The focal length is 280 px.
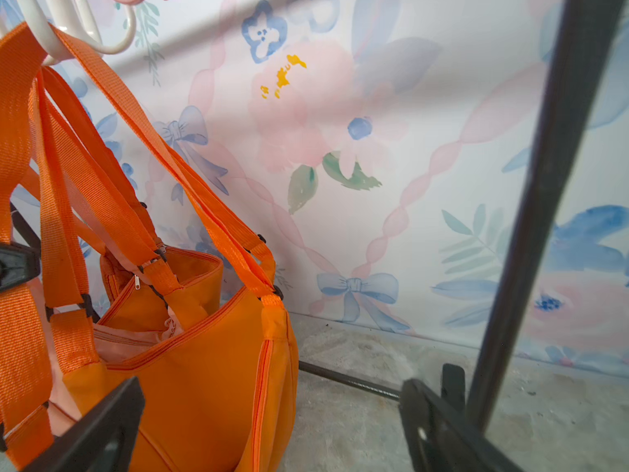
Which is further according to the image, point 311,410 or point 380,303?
point 380,303

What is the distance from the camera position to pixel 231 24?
0.355 m

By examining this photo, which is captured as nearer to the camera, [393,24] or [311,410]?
[393,24]

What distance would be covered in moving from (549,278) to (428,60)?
0.977 feet

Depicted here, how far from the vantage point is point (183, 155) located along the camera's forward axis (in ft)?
1.595

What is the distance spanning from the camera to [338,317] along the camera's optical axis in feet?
1.845

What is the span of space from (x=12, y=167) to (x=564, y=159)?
26.9 cm

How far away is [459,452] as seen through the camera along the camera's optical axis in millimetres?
71

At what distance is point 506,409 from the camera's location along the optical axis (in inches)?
15.71

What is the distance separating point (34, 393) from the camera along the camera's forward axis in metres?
0.145

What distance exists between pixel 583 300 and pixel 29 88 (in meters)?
0.587

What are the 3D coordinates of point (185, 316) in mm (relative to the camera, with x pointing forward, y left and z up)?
(313, 156, -90)

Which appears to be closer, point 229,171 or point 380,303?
point 229,171

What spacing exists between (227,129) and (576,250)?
1.589 feet

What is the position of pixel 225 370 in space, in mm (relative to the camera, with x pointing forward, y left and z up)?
(335, 114, -158)

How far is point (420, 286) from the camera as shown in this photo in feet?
1.536

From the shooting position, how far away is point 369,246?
0.461m

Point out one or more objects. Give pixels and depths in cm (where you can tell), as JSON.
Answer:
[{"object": "orange bag", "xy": [198, 375]}, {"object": "white hook", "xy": [43, 36], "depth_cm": 13.5}]
